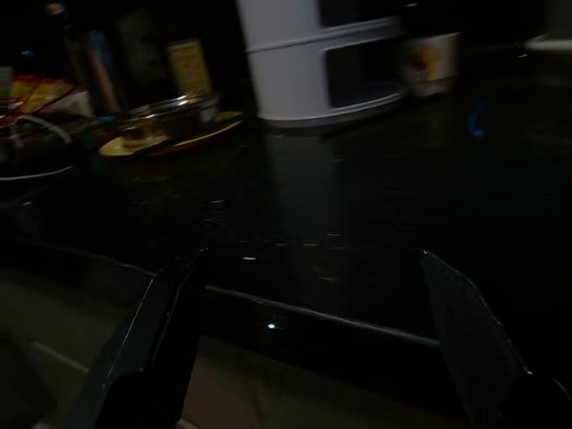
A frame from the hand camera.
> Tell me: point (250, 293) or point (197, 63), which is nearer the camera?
point (250, 293)
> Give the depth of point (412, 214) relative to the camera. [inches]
9.2
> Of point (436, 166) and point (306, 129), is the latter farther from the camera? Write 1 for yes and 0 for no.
1
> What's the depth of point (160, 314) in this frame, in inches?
2.9
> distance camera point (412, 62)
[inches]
21.8
